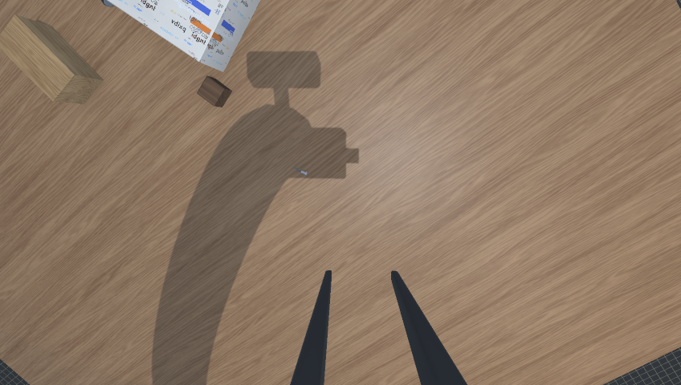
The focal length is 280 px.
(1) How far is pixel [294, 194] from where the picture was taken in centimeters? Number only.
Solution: 39.7
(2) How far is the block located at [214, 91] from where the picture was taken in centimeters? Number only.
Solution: 34.6
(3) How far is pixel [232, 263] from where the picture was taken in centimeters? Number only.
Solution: 42.7
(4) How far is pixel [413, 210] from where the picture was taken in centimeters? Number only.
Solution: 39.4
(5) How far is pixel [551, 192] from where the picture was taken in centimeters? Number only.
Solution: 37.9
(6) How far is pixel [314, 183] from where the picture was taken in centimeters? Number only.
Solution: 39.2
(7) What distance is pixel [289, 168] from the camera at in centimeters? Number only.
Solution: 38.9
